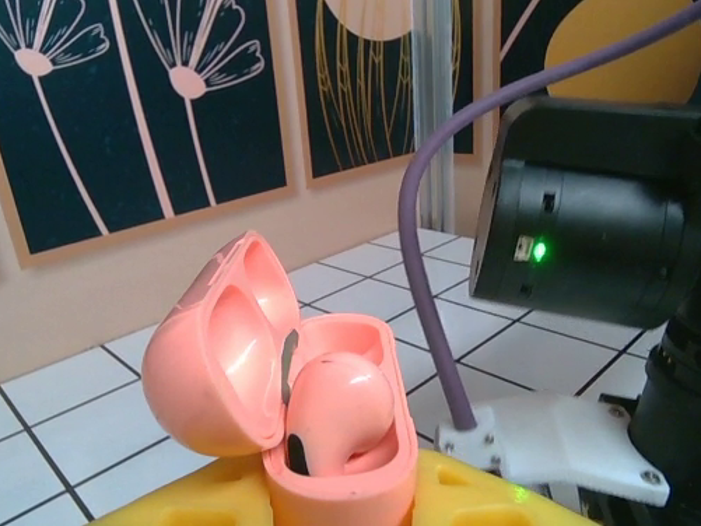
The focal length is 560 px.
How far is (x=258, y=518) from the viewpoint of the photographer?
66 millimetres

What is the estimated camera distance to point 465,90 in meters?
0.816

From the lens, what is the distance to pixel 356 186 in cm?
78.5

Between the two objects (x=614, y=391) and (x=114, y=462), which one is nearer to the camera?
(x=114, y=462)

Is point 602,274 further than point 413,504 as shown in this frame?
Yes

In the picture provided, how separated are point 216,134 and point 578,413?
19.84 inches

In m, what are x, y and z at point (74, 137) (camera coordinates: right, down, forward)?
(-0.259, -0.118, 0.510)

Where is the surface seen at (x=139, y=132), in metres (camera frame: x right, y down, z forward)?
(-0.214, -0.132, 0.553)

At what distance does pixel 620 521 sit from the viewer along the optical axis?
0.648 ft

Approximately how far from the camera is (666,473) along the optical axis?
0.622ft

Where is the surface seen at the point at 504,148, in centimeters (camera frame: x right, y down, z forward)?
(4.6, -3.4, 16.7)

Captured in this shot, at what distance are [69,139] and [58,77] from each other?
0.054 m

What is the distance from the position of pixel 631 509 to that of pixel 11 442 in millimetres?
426

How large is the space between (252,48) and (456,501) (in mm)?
633

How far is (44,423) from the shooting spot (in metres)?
0.435

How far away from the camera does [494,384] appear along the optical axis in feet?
1.467

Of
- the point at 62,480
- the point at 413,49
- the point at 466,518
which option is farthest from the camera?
the point at 413,49

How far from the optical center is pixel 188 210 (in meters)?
0.607

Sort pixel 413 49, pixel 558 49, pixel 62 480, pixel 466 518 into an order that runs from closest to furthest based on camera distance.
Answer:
pixel 466 518 < pixel 62 480 < pixel 558 49 < pixel 413 49

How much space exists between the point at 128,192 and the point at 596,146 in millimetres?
494

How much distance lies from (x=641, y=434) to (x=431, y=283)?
0.458m

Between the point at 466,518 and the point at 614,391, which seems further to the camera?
the point at 614,391

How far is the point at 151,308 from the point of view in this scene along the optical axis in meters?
0.595
